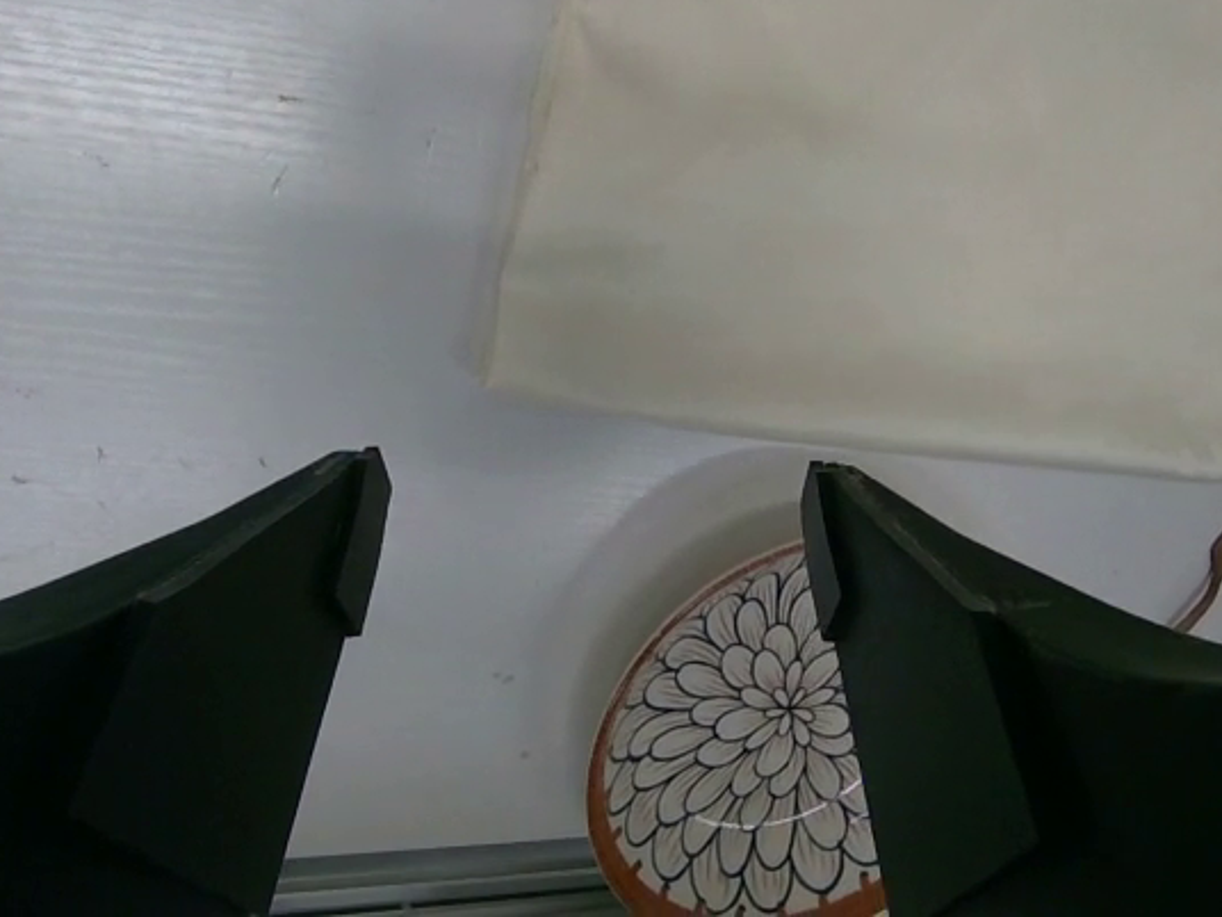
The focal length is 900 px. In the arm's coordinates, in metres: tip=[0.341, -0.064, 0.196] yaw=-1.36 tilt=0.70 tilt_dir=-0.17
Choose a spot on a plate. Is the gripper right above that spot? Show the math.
Plate: at (728, 808)
Where the gripper would land: (457, 308)
Error right in the image ≈ 0.113 m
Error up in the image ≈ -0.235 m
Image right, in the arm's axes = (cos(yaw), sin(yaw)) = (cos(-1.36), sin(-1.36)) = (0.209, -0.978)
Image up, in the arm's axes = (-sin(yaw), cos(yaw)) = (0.978, 0.209)
Move = error right × image right + error up × image up = 0.113 × (0.209, -0.978) + (-0.235) × (0.978, 0.209) = (-0.206, -0.160) m
Goal = tip + move = (0.341, -0.064) + (-0.206, -0.160) = (0.135, -0.224) m
Length of the move = √((-0.206)² + (-0.160)²) = 0.261 m
Lined up (within 0.02 m)? 0.261 ≥ 0.02, so no
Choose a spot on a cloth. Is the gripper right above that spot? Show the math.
Cloth: at (947, 131)
Where the gripper would land: (457, 308)
Error right in the image ≈ 0.190 m
Error up in the image ≈ 0.064 m
Image right, in the arm's axes = (cos(yaw), sin(yaw)) = (cos(-1.36), sin(-1.36)) = (0.209, -0.978)
Image up, in the arm's axes = (-sin(yaw), cos(yaw)) = (0.978, 0.209)
Move = error right × image right + error up × image up = 0.190 × (0.209, -0.978) + 0.064 × (0.978, 0.209) = (0.102, -0.172) m
Goal = tip + move = (0.341, -0.064) + (0.102, -0.172) = (0.443, -0.236) m
Length of the move = √(0.102² + (-0.172)²) = 0.200 m
Lined up (within 0.02 m)? 0.200 ≥ 0.02, so no
